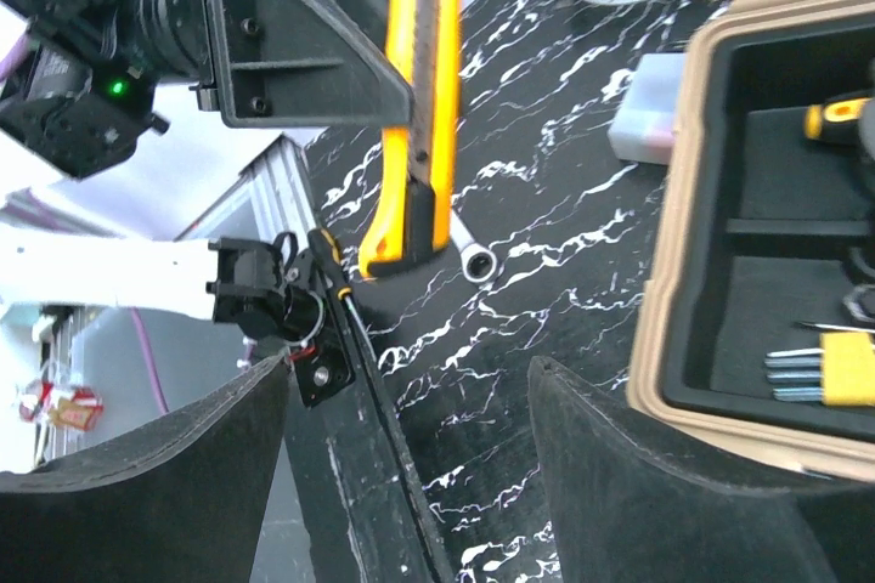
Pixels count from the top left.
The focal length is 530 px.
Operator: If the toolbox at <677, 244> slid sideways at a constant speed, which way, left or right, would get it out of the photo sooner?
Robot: Right.
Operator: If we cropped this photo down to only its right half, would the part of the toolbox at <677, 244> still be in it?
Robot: Yes.
